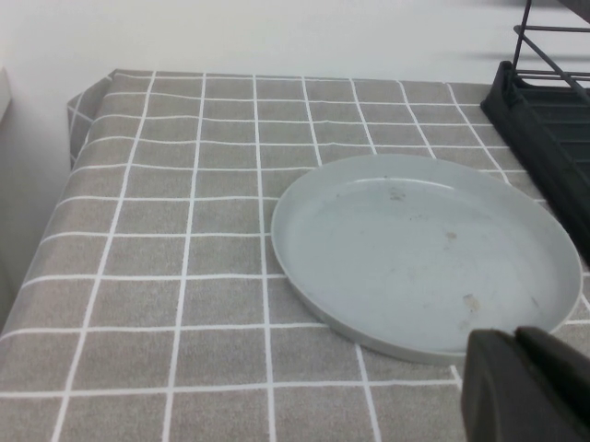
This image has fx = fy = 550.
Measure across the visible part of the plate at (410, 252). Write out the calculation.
Real size ≈ 19.1 cm
Edge pixels: (271, 229), (580, 291)
Size in the image = √((580 − 271)² + (291 − 229)²) = 315 px
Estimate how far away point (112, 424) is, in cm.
26.8
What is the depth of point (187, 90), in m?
0.535
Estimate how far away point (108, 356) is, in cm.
29.7
